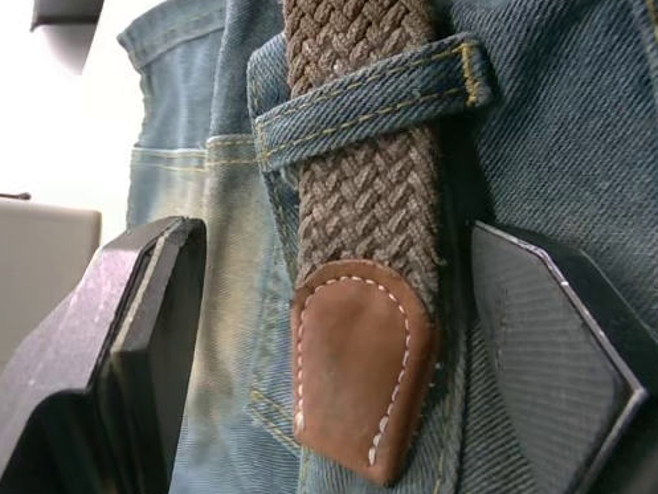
How much distance separates the camera from the point at [143, 73], in cm? No need to be exact.
Answer: 25cm
Let me know whether the point at [579, 84] is farther from the camera than 5cm.
Answer: yes
Can you tell how far the braided belt at [368, 195] is from the camera, in cm? No need to be exact.
Answer: 10cm
Does the point at [220, 138] appear deeper in the image than the point at [388, 11]?
Answer: yes
How much distance separates the camera from the point at [197, 110], in cm? No need to be exact.
Answer: 18cm
For this image, determine the depth of the point at [505, 101]. Answer in cm. No need to be exact.
Answer: 9cm
what's the real distance the point at [388, 11] to the point at [505, 101]
Answer in cm. No need to be exact.
Answer: 3cm
